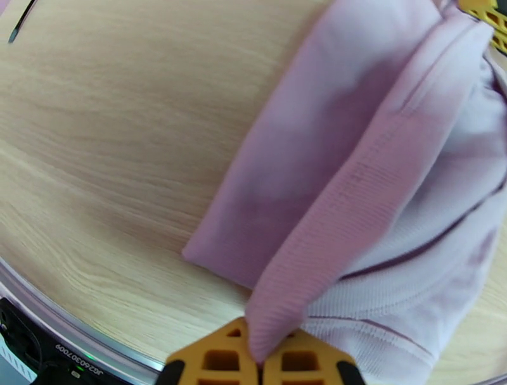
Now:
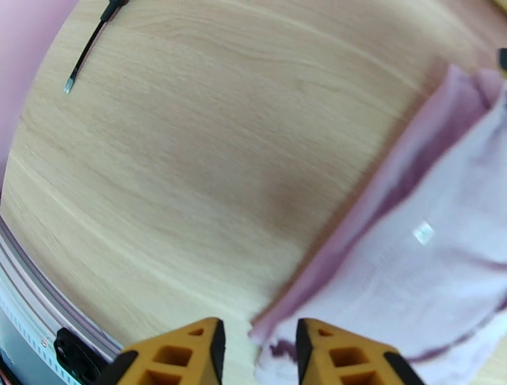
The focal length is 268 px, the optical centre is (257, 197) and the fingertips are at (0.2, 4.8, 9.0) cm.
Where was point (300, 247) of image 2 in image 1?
[223, 126]
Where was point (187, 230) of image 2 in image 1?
[104, 130]
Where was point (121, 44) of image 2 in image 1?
out of view
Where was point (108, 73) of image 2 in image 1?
[47, 15]
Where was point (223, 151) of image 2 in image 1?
[140, 45]
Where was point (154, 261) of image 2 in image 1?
[72, 176]
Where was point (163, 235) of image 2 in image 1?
[81, 142]
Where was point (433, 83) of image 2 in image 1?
out of view
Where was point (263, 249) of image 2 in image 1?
[181, 134]
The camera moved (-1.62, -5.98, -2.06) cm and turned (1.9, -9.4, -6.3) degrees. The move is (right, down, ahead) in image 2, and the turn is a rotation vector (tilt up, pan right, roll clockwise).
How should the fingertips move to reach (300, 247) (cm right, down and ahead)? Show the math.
Match in image 1: (223, 126)
Lens distortion: small
Without the rotation = (223, 126) rotated by (-1.9, 9.4, 6.3) degrees = (275, 135)
Parallax in y = 135 − 247 = -112 px
Pixels from centre = 135 − 197 = -62 px
Depth = (focal length × move down − pixels from centre × move ahead) / parallax = (268 × (-5.98) − (-62) × (-2.06)) / (-112) = (-1602.64 − 127.72) / (-112) = -1730.36 / (-112) = 15.4 cm
Right of the camera = (x − centre x) × depth / focal length = (300 − 257) × 15.4 / 268 = 2.5 cm
Down from the camera = (y − centre y) × depth / focal length = (247 − 197) × 15.4 / 268 = 2.9 cm
Offset = (right, down, depth) − fingertips = (2.5, 2.9, 15.4) − (0.2, 4.8, 9.0) = (2.3, -1.9, 6.4) cm
Between the fingers? no
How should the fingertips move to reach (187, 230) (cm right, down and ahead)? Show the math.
Match in image 1: (104, 130)
Lens distortion: too large to triangulate
Depth ≈ 15.6 cm
Right of the camera = (x − centre x) × depth / focal length = (187 − 257) × 15.6 / 268 = -4.1 cm
Down from the camera = (y − centre y) × depth / focal length = (230 − 197) × 15.6 / 268 = 1.9 cm
Offset = (right, down, depth) − fingertips = (-4.1, 1.9, 15.6) − (0.2, 4.8, 9.0) = (-4.3, -2.9, 6.6) cm
Between the fingers? no
